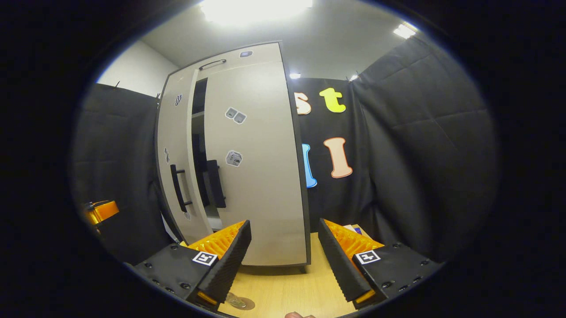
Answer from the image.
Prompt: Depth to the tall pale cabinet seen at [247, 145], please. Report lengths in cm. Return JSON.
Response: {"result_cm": 34.7}

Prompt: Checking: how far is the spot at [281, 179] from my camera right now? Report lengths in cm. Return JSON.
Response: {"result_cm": 36.3}

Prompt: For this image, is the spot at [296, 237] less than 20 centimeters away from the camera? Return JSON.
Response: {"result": false}

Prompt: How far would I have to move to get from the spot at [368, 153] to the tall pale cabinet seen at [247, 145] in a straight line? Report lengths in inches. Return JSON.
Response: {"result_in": 36.4}

